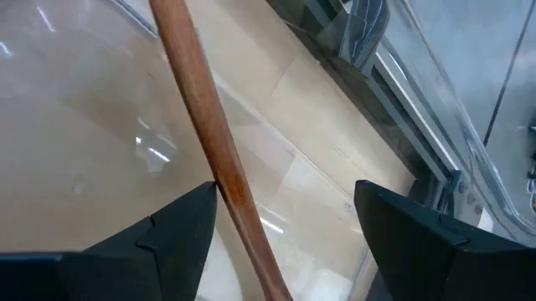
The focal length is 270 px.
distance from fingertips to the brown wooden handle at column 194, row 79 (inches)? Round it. Approximately 2 in
